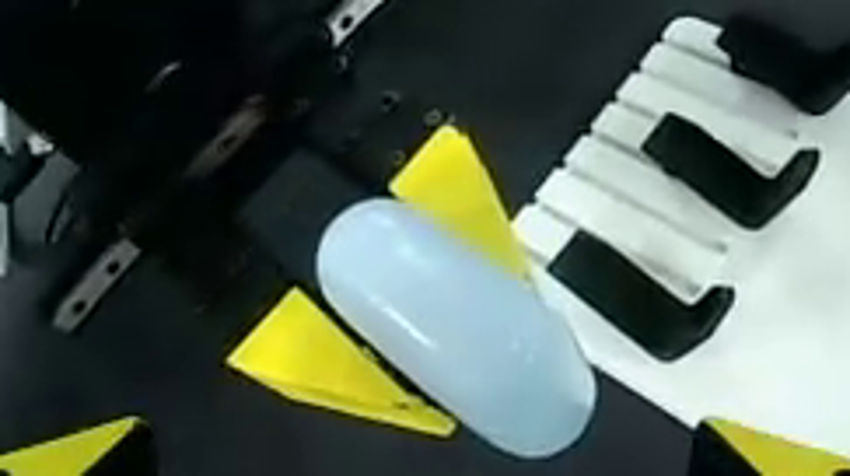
Query: Guess the length of the case.
Result: ~2.2 inches
Query: Estimate how far from the lens the case is.
Result: ~4.4 inches
Query: Judging by the image, how wide do you think the case is?
Result: ~0.9 inches
